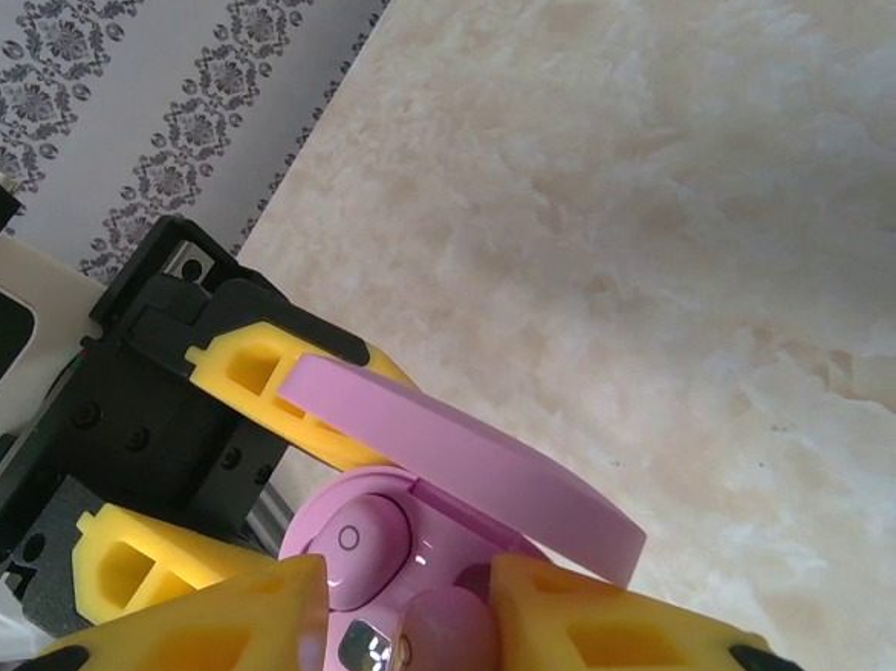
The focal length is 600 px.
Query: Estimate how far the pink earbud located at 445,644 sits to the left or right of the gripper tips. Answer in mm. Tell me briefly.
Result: 5 mm to the right.
